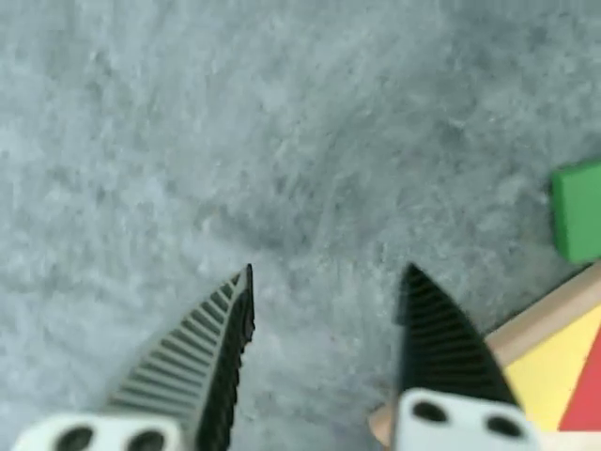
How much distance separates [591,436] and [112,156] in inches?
8.42

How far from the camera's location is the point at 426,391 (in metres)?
0.079

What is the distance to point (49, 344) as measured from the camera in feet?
0.537

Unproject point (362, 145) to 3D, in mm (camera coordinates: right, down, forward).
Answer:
(20, -28, 139)

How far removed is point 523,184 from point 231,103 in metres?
0.101

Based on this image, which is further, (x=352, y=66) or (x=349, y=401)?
(x=349, y=401)

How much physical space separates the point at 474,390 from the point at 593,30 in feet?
0.384

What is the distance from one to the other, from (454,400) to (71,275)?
13.5cm

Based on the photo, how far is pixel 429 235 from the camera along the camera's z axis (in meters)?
0.150

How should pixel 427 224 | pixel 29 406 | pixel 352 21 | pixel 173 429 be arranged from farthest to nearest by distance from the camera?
pixel 29 406 > pixel 427 224 > pixel 352 21 > pixel 173 429

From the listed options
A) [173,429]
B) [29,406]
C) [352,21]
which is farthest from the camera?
[29,406]

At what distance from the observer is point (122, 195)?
143 millimetres

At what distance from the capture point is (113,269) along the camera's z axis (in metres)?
0.153

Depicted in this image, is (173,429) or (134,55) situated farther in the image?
(134,55)

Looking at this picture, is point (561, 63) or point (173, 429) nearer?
point (173, 429)

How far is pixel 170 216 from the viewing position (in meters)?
0.146

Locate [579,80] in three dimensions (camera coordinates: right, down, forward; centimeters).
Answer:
(8.8, -4.7, 13.3)

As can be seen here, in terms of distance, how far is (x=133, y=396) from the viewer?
0.265 feet

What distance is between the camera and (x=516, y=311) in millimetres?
162

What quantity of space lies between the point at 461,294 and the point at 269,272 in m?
0.072

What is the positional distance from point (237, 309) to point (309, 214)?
0.168ft

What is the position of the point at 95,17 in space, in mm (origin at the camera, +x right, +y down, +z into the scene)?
(-60, -62, 124)

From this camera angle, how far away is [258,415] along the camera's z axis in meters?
0.178
